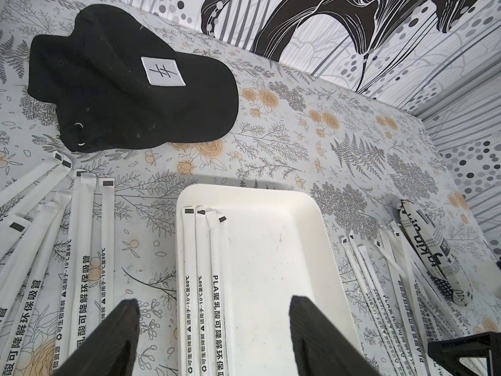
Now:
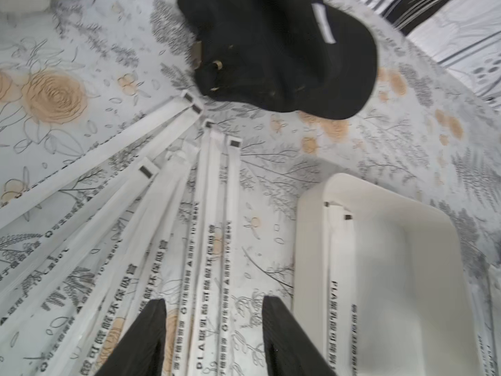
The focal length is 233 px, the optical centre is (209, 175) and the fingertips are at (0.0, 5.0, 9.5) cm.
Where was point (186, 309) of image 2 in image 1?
[61, 334]
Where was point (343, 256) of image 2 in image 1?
[222, 252]
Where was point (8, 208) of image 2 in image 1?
out of view
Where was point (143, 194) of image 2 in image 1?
[15, 246]
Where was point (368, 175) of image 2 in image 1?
[247, 178]
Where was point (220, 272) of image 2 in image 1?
[99, 295]
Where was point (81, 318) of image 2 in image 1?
out of view
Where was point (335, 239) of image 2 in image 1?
[214, 240]
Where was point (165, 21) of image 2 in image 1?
[35, 102]
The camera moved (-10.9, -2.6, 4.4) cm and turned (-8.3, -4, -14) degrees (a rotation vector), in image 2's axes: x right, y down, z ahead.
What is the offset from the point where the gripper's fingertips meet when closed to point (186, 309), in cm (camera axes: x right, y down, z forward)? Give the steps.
Same point in image 1: (61, 334)
Lens distortion: small
Without the rotation = (61, 334) rotated by (8.3, 4, 14) degrees = (66, 251)
Shift in x = 66 − 186 = -120 px
Pixels from centre = 66 − 209 = -143 px
Depth = (focal length × move right − pixels from centre × move ahead) ÷ shift = (233 × (-10.9) − (-143) × 4.4) ÷ (-120) = (-2539.7 − (-629.2)) ÷ (-120) = -1910.5 ÷ (-120) = 15.9 cm
Right of the camera ≈ -1.6 cm
Down from the camera ≈ 8.6 cm
From the fingertips = (right, down, depth) − fingertips = (-1.6, 8.6, 15.9) − (0.0, 5.0, 9.5) = (-1.6, 3.6, 6.4) cm
If I closed now, would that point be between the fingertips? no
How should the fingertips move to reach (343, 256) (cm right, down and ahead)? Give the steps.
Same point in image 1: (222, 252)
Lens distortion: small
Without the rotation = (222, 252) rotated by (8.3, 4, 14) degrees = (223, 219)
Shift in x = 223 − 343 = -120 px
Pixels from centre = 223 − 209 = 14 px
Depth = (focal length × move right − pixels from centre × move ahead) ÷ shift = (233 × (-10.9) − 14 × 4.4) ÷ (-120) = (-2539.7 − 61.6) ÷ (-120) = -2601.3 ÷ (-120) = 21.7 cm
Right of the camera ≈ 12.4 cm
Down from the camera ≈ 7.1 cm
From the fingertips = (right, down, depth) − fingertips = (12.4, 7.1, 21.7) − (0.0, 5.0, 9.5) = (12.4, 2.1, 12.2) cm
If I closed now, would that point be between the fingertips? no
